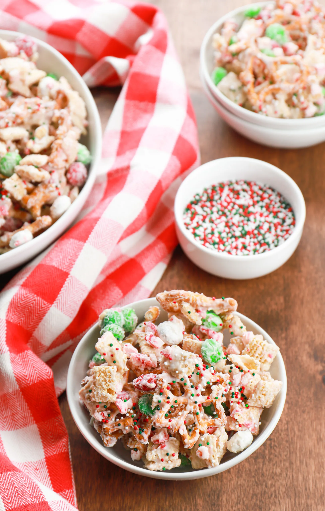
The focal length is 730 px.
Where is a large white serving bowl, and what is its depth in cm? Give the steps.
Position in the image: (118, 448)
Endpoints: (66, 394), (279, 417)
Size in the image = sqrt((279 - 66)^2 + (417 - 394)^2) = 214 px
True size ≈ 13.2 cm
Depth = focal length * true size / size in the image = 730 * 13.2 / 214 = 45.0 cm
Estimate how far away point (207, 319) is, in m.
0.472
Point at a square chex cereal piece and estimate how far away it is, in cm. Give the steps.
Position in the image: (265, 393)
Endpoints: (250, 405), (281, 381)
Size in the image = sqrt((281 - 250)^2 + (405 - 381)^2) = 39 px
True size ≈ 2.4 cm
Depth = focal length * true size / size in the image = 730 * 2.4 / 39 = 44.9 cm
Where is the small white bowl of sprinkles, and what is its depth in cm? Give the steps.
Position in the image: (238, 217)
Endpoints: (175, 212), (304, 222)
Size in the image = sqrt((304 - 175)^2 + (222 - 212)^2) = 129 px
True size ≈ 9.8 cm
Depth = focal length * true size / size in the image = 730 * 9.8 / 129 = 55.5 cm
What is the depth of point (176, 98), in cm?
59.3
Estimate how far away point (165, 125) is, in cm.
58.3
